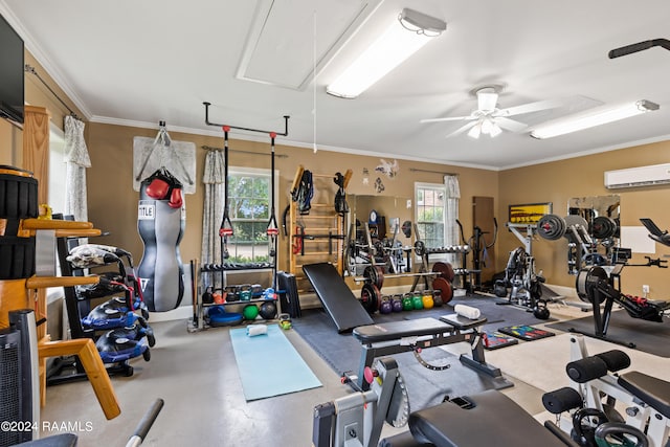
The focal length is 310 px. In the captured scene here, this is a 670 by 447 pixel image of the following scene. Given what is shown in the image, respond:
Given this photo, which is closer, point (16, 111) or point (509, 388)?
point (16, 111)

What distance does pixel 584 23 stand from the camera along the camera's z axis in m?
2.23

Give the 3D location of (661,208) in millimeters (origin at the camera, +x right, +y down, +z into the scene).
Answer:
(5335, -240, 5051)

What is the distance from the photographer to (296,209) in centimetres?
527

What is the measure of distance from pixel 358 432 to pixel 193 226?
4.34 m

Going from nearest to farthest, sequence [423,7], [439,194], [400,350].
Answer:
[423,7] → [400,350] → [439,194]

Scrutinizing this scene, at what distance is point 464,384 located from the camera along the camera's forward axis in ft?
8.93

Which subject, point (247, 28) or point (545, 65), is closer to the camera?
point (247, 28)

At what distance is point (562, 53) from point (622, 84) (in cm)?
115

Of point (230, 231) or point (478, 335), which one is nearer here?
point (478, 335)

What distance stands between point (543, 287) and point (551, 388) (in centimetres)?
415

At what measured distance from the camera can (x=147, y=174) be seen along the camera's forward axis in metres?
4.48

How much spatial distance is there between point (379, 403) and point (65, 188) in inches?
164

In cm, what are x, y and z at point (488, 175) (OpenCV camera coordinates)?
(378, -119, 762)

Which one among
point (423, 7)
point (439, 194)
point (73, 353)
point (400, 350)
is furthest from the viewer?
point (439, 194)

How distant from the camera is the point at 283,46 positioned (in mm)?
2496

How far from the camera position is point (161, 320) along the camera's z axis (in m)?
4.48

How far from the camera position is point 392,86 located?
10.7ft

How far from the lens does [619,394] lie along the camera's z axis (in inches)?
61.4

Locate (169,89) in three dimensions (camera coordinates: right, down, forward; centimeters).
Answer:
(-183, -148, 340)

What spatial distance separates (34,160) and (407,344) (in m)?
3.23

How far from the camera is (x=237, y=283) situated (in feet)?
16.5

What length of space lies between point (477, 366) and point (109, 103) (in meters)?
5.12
